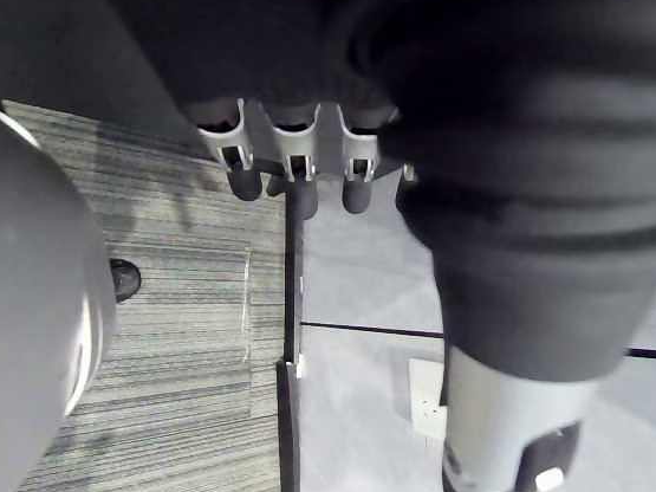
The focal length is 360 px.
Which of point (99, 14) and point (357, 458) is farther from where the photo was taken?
point (357, 458)

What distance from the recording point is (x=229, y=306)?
0.62 meters

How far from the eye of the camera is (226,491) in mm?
586

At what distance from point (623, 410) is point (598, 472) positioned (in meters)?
0.06

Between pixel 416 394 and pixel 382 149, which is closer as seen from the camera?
pixel 382 149

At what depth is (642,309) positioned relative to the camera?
0.195 feet

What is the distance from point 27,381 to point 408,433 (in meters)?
0.43

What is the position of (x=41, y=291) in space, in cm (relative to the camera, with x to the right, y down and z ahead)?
(-11.8, 1.9, 15.1)

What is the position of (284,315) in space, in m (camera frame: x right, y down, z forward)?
(-0.081, 0.130, 0.665)

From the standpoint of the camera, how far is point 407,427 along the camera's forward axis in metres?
0.46

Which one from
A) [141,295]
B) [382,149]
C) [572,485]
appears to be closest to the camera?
[382,149]

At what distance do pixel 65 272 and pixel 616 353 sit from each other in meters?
0.20

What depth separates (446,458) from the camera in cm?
9.8

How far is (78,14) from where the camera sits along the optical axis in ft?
0.58

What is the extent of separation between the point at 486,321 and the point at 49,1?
216 millimetres

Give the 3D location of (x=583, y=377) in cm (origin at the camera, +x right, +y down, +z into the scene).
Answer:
(4.9, 2.5, 6.6)

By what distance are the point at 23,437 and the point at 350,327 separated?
47.6cm

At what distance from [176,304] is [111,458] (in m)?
0.23

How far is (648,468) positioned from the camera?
0.814 ft

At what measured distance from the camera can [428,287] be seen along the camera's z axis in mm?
441

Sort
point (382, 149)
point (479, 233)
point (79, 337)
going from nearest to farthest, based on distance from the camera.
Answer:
point (479, 233)
point (382, 149)
point (79, 337)

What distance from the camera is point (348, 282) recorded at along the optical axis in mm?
602

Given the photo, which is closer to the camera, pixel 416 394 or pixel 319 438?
pixel 416 394
